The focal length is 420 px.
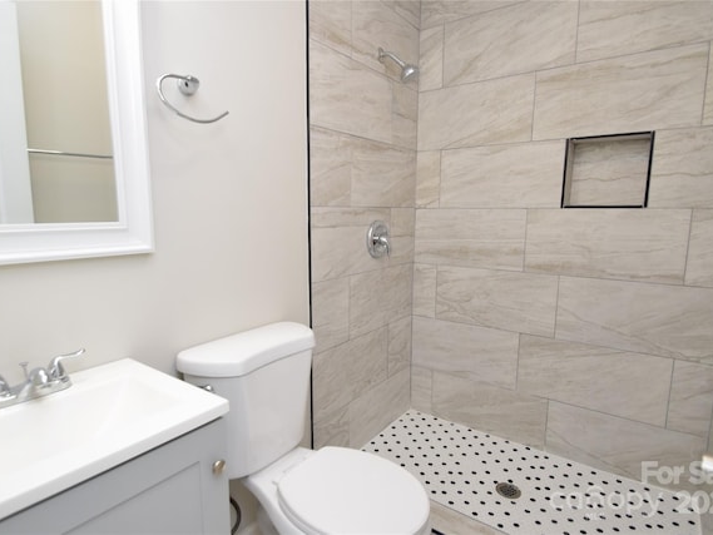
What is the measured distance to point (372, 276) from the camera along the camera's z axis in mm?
2069

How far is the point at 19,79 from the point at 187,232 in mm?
513

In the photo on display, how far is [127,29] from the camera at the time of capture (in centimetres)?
107

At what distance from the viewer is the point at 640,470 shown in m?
1.88

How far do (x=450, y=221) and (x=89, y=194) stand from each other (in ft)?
5.49

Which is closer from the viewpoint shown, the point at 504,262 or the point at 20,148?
the point at 20,148

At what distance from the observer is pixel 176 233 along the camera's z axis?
1245 millimetres

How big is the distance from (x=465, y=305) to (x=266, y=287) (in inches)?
46.4

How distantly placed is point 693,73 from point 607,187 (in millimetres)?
520

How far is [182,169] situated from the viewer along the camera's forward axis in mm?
1247

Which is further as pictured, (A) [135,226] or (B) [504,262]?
(B) [504,262]

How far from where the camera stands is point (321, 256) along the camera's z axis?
177cm

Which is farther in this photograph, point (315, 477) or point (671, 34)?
point (671, 34)

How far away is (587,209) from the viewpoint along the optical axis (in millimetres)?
1865

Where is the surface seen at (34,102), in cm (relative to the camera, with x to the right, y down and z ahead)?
(-77, -39, 102)

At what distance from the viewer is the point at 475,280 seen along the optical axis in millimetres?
2211

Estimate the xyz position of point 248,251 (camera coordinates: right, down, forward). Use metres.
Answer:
(-0.38, -0.06, 1.47)

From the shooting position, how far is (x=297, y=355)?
1389mm

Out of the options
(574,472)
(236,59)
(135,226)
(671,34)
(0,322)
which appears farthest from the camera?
(574,472)

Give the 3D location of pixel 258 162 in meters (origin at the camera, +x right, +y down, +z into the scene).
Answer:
(-0.34, -0.37, 1.47)

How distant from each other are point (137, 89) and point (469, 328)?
185 centimetres

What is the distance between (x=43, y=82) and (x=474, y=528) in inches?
79.9

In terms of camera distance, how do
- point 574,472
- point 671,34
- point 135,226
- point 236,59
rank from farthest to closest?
1. point 574,472
2. point 671,34
3. point 236,59
4. point 135,226
